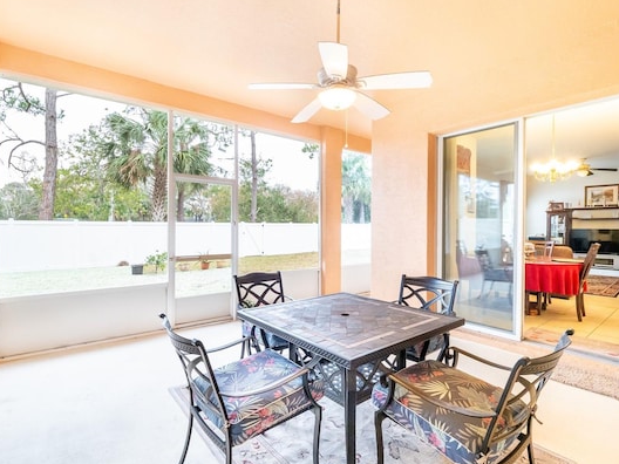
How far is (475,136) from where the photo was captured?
12.4 ft

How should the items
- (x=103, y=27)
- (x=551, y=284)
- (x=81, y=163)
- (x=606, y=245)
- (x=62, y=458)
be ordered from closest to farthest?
(x=62, y=458)
(x=103, y=27)
(x=81, y=163)
(x=551, y=284)
(x=606, y=245)

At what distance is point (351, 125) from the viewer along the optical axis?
5241mm

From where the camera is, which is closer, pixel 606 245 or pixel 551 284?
pixel 551 284

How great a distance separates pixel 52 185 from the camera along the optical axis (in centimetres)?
308

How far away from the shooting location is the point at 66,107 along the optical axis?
316 centimetres

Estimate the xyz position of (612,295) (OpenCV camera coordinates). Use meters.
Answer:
(5.10, 1.08, 5.71)

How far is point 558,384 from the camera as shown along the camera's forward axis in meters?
2.64

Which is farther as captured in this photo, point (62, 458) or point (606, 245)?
point (606, 245)

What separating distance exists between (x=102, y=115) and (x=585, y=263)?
594 centimetres

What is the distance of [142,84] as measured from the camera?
3.51 m

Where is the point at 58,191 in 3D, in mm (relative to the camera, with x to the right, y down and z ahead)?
(-2534, -406, 3100)

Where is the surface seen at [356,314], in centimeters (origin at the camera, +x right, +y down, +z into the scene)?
(31, 55, 214)

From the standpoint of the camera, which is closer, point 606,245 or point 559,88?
point 559,88

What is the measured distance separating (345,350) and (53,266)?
10.3 feet

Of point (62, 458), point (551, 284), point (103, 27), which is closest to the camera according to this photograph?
point (62, 458)

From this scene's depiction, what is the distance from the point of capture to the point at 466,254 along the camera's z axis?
381 centimetres

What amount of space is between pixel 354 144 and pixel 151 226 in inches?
143

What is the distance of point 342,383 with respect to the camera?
1.88 meters

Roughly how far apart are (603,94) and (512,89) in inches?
26.4

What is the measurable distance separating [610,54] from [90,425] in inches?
184

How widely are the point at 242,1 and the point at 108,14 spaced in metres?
1.08

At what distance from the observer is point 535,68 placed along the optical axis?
10.1ft
